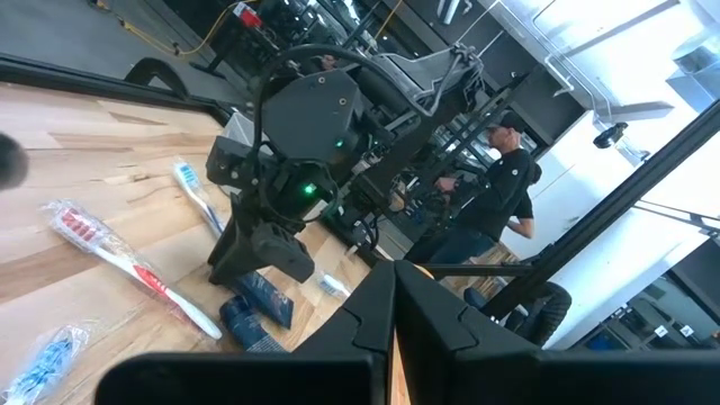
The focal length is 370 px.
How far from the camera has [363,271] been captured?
740 millimetres

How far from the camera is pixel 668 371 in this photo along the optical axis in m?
0.035

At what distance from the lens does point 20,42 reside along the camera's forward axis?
6.791ft

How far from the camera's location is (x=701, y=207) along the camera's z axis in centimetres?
336.4

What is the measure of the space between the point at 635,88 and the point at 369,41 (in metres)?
3.125

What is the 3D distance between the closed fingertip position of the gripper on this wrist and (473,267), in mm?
711

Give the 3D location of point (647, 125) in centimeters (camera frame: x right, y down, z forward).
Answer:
(319.1, -90.2, 403.3)

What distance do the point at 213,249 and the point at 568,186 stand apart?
533.8 centimetres

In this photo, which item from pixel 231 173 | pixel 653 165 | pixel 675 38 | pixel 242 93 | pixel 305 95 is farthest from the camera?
pixel 242 93

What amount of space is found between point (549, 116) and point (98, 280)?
18.386 ft

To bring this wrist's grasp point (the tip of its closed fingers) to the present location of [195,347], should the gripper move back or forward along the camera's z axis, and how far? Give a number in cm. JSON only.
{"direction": "forward", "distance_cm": 19.1}

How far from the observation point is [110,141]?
1.410ft

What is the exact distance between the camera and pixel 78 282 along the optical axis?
10.49 inches

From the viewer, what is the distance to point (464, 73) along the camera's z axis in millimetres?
484

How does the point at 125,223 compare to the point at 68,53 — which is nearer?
the point at 125,223

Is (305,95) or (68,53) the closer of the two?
(305,95)

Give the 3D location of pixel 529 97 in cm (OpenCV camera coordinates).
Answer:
(230.3, -150.1, 500.1)

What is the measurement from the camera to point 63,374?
21.4 cm

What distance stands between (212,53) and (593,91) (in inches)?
190.16

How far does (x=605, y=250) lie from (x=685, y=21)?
92.79 inches

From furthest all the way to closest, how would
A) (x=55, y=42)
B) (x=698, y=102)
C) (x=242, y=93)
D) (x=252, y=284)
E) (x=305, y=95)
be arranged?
(x=242, y=93)
(x=698, y=102)
(x=55, y=42)
(x=252, y=284)
(x=305, y=95)

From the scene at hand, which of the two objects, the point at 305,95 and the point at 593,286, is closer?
the point at 305,95

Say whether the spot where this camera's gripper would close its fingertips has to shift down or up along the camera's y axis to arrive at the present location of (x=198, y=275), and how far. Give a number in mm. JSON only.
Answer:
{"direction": "down", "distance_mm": 51}

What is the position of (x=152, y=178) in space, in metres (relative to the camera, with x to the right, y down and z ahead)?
(-0.254, -0.033, 0.437)

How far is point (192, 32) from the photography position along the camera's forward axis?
471.0 centimetres

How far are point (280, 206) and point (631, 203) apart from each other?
71.8cm

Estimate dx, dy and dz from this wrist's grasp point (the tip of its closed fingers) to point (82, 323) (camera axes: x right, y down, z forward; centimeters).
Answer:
(-20.2, 6.2, 13.8)
